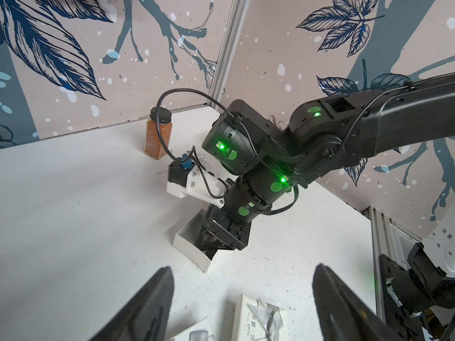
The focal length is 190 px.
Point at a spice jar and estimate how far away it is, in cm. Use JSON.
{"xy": [155, 150], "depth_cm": 44.4}
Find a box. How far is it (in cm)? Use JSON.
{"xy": [248, 329], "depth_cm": 24.7}
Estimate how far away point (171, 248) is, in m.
0.32
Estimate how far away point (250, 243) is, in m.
0.39
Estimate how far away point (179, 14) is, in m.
0.53
